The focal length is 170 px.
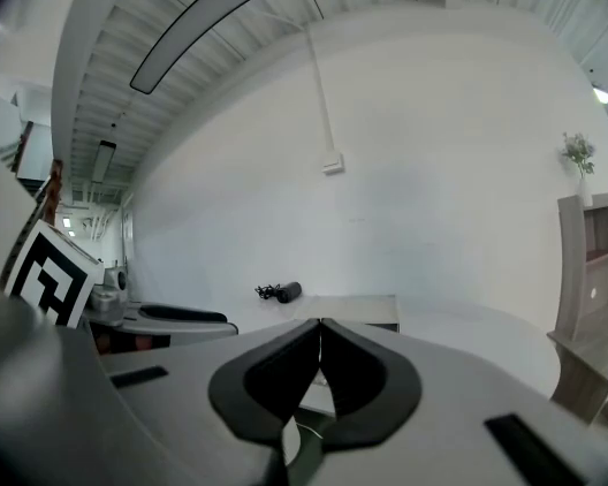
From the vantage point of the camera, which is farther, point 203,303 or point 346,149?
point 203,303

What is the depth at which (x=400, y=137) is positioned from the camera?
0.575 metres

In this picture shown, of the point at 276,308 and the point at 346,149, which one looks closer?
the point at 346,149

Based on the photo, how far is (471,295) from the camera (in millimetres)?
486

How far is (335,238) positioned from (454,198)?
503 millimetres

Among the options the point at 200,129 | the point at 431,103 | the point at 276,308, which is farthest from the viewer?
the point at 200,129

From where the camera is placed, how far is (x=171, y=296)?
4.891ft

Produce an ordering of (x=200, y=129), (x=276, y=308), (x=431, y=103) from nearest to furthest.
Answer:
1. (x=431, y=103)
2. (x=276, y=308)
3. (x=200, y=129)

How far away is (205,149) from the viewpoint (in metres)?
1.140

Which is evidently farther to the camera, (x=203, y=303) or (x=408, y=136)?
(x=203, y=303)

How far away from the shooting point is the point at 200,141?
3.856 ft

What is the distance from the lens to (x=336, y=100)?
68.1 cm

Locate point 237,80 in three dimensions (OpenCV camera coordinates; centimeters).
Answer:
(-54.6, -124.9, 99.4)

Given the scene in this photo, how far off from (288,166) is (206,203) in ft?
2.248

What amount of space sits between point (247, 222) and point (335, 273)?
55.9 centimetres

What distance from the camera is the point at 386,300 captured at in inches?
16.54

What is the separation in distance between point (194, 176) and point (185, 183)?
5.32 inches

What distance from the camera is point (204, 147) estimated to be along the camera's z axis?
1.149m

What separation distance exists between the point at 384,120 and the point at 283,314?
40.89 inches

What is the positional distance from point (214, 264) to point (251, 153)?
2.431 feet

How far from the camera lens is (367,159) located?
2.112 feet

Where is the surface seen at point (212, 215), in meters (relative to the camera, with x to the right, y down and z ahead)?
(-0.615, -0.174, 1.095)

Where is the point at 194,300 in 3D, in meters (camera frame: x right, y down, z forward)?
(-0.886, 0.465, 1.269)
